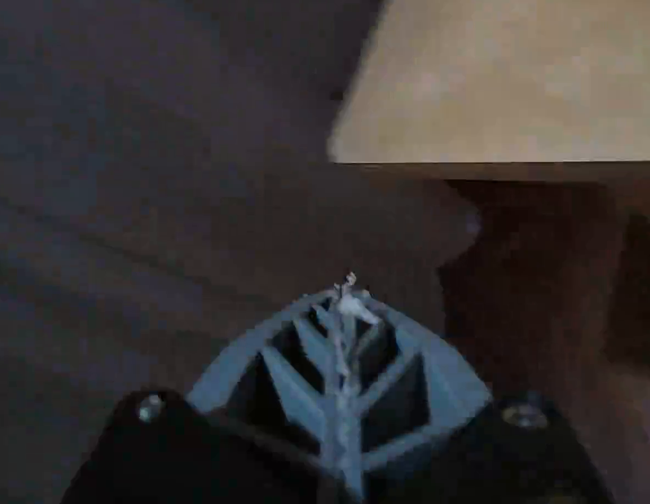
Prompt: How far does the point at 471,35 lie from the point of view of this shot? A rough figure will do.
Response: 23 centimetres

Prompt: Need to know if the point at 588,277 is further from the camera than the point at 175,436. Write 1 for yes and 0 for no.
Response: 1

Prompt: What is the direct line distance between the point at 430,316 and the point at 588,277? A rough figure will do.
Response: 33 centimetres

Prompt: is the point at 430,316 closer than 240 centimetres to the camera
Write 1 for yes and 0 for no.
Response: 1

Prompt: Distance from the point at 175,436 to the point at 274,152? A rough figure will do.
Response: 84 centimetres

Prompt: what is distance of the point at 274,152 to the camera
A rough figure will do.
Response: 90 centimetres

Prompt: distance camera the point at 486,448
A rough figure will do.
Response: 7 centimetres

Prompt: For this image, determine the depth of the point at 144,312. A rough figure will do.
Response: 79 centimetres

